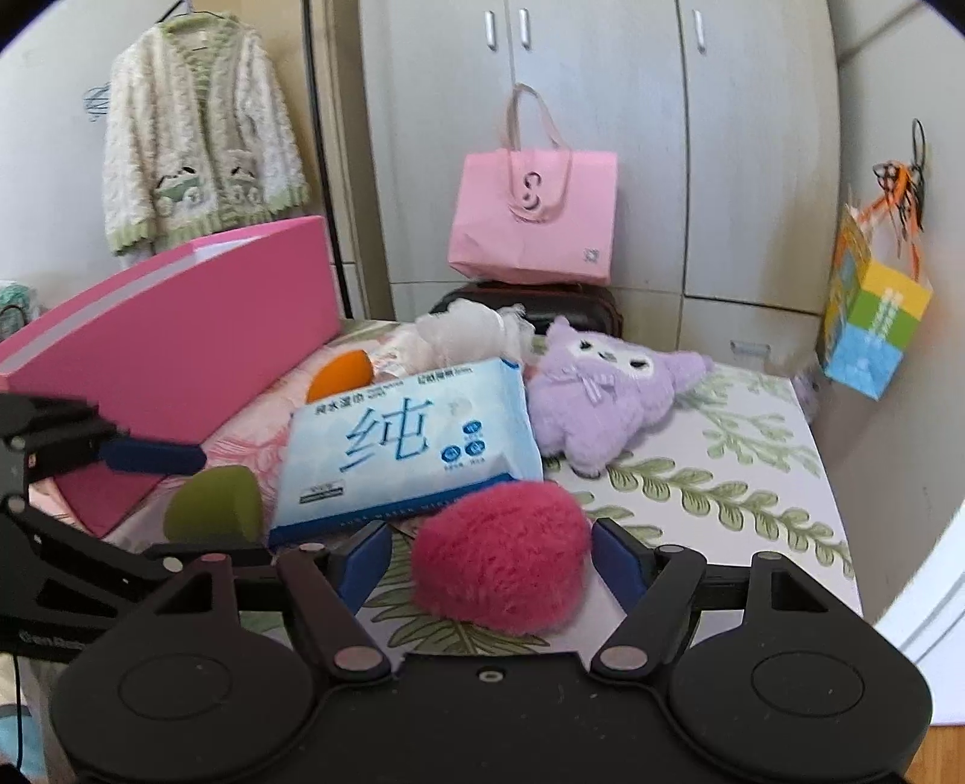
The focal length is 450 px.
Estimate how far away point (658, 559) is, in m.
0.098
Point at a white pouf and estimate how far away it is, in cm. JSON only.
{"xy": [471, 331], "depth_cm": 25.6}
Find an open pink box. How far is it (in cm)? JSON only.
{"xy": [181, 349], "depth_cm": 22.8}
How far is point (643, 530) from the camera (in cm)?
18.1
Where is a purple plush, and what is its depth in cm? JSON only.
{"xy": [604, 391], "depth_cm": 21.4}
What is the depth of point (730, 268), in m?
0.805
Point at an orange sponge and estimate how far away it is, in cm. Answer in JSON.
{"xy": [341, 373], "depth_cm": 23.3}
